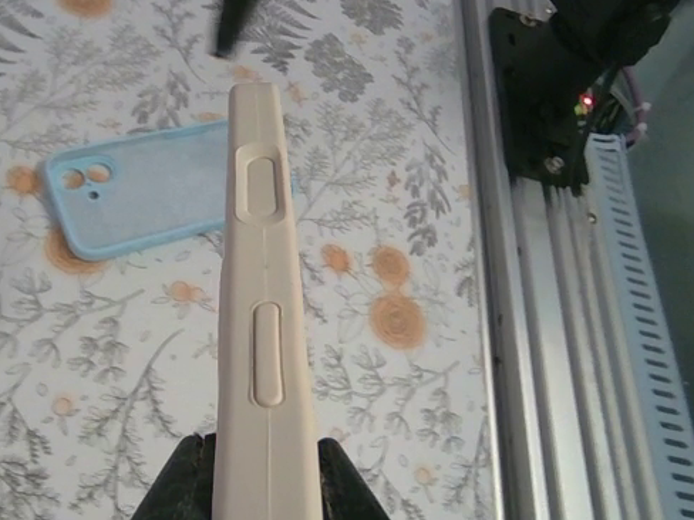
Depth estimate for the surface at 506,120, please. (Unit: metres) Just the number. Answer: 0.535
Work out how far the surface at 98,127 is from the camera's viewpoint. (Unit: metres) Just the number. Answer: 0.387
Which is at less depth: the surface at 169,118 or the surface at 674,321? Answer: surface at 169,118
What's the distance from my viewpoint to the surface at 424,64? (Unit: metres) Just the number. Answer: 0.546
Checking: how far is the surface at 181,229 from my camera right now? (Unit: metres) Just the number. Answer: 0.373
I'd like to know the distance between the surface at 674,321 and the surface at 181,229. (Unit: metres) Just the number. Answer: 0.369
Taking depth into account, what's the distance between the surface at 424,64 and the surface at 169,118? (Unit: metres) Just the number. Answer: 0.241
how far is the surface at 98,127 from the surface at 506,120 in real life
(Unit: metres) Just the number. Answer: 0.330
